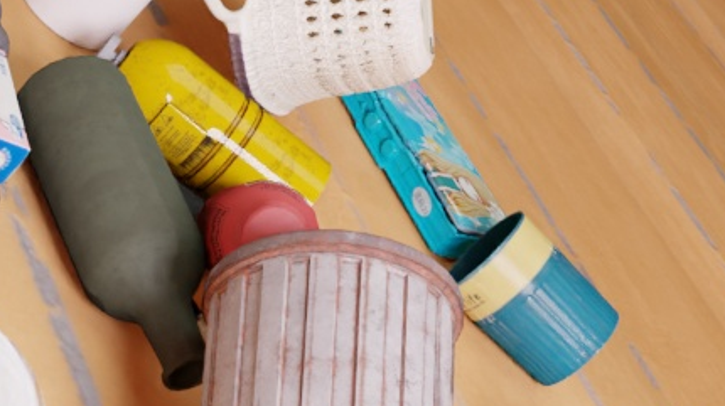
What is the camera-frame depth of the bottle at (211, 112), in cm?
99.8
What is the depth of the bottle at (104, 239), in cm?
86.0
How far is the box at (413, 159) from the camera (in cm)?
125.7
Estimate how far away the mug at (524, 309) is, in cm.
115.3
